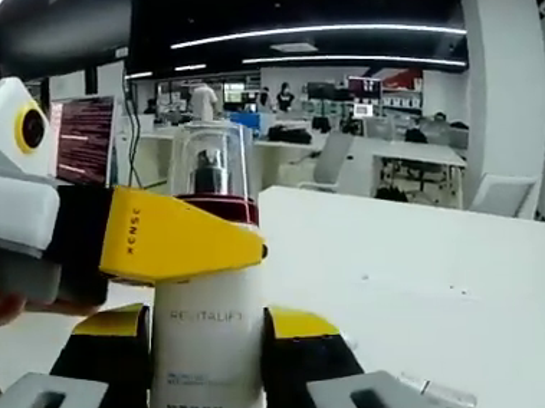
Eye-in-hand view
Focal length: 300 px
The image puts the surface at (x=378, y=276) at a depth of 62.0 centimetres.
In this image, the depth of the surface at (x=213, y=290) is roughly 9.4 centimetres.
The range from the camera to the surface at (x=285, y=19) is 432.9 centimetres.
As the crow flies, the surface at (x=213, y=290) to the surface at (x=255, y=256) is 1.7 centimetres.
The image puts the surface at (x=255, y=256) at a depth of 9.6 centimetres.
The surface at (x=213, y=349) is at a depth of 8.9 centimetres.
